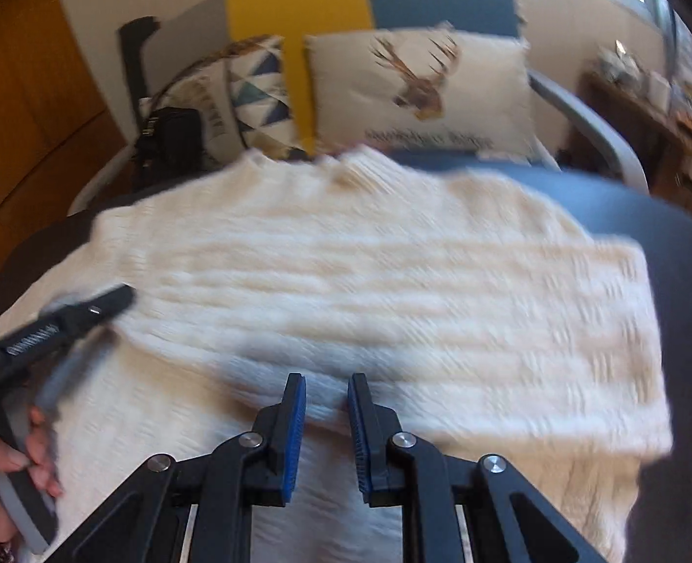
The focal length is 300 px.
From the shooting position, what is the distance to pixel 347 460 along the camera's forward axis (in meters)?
0.10

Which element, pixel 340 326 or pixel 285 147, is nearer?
pixel 340 326

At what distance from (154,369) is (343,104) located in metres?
0.61

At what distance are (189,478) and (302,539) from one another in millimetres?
60

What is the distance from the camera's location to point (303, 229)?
0.19 metres

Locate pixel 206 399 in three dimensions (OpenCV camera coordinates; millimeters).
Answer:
(-69, 58, 129)

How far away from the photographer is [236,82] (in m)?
0.55

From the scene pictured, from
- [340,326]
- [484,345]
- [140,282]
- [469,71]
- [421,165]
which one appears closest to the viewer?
[484,345]

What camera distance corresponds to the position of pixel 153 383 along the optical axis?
140mm

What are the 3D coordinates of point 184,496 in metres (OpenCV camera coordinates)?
(-0.041, 0.054, 0.054)

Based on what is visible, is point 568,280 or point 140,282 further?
point 140,282

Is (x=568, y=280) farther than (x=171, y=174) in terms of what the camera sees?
No

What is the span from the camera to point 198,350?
14.5cm

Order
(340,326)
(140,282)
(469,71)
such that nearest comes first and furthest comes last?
(340,326) < (140,282) < (469,71)

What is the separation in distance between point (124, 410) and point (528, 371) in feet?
0.69

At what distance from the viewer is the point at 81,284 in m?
0.22

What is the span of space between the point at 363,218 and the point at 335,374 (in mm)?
105

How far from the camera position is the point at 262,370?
131mm

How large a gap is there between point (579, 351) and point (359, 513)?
11.5 centimetres

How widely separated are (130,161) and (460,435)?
999 mm

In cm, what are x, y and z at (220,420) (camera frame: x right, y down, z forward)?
(-5.8, 6.5, 12.2)

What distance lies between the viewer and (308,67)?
0.60 m

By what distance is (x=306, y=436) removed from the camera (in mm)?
111
